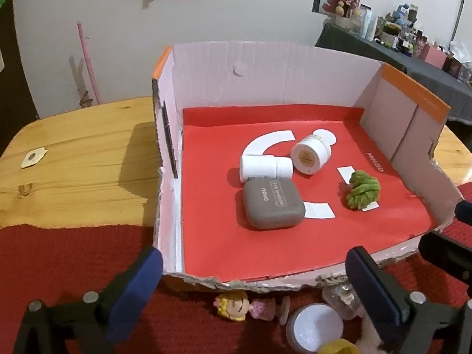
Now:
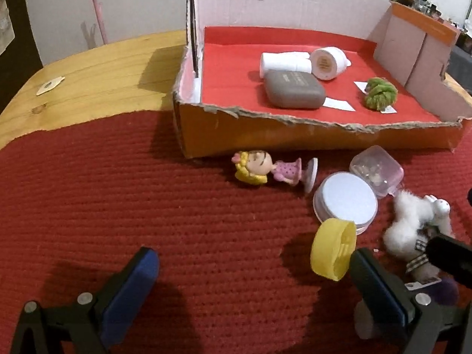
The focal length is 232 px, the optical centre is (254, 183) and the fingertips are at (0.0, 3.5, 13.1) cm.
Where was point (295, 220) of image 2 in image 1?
[270, 348]
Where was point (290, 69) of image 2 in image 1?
[269, 174]
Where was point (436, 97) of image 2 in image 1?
[422, 178]
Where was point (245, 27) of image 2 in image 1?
[225, 107]
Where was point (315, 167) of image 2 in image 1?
[288, 304]
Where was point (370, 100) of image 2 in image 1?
[351, 201]
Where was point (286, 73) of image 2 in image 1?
[265, 185]
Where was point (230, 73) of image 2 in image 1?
[210, 173]
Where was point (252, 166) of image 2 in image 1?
[232, 311]
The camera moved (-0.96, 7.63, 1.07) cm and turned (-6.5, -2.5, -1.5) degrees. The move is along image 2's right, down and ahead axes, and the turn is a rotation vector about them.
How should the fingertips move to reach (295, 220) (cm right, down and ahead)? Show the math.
Match in image 1: (270, 348)
Lens distortion: too large to triangulate
Depth by eye ≈ 13.0 cm
Right of the camera = (x − centre x) × depth / focal length = (295 − 254) × 13.0 / 232 = 2.3 cm
Down from the camera = (y − centre y) × depth / focal length = (220 − 183) × 13.0 / 232 = 2.1 cm
From the fingertips = (right, down, depth) − fingertips = (2.3, 2.1, 13.0) − (0.0, 3.5, 13.1) = (2.3, -1.4, -0.1) cm
Between the fingers? maybe
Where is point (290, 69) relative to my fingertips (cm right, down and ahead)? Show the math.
Match in image 1: (269, 174)
Lens distortion: too large to triangulate
Depth by eye ≈ 19.7 cm
Right of the camera ≈ 3.4 cm
Down from the camera ≈ -10.7 cm
From the fingertips = (right, down, depth) − fingertips = (3.4, -10.7, 19.7) − (0.0, 3.5, 13.1) = (3.4, -14.2, 6.6) cm
Between the fingers? no
